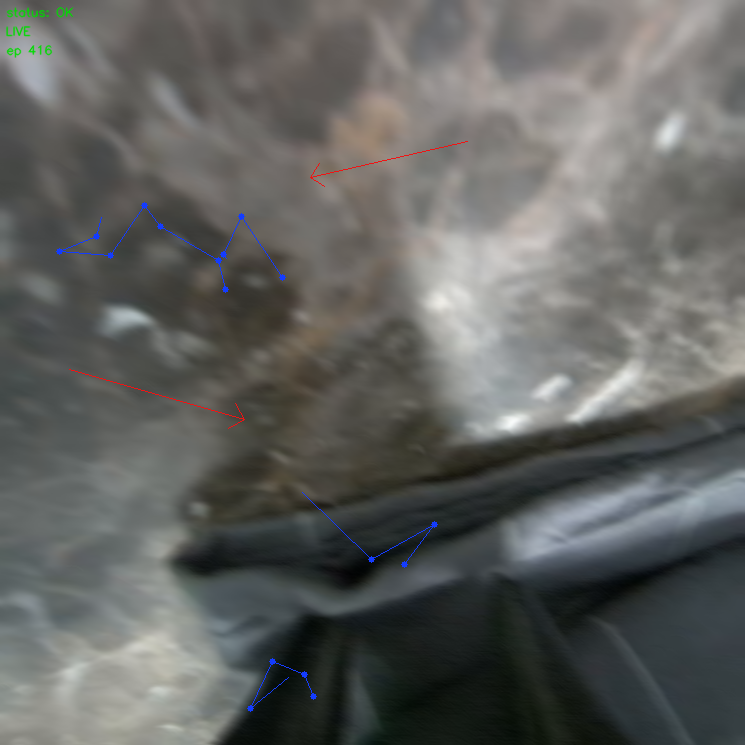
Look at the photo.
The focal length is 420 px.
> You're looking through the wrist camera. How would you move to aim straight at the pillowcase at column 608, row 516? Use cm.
4.2 right and 1.6 up
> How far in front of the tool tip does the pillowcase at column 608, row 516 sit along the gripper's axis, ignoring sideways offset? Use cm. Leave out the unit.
0.8
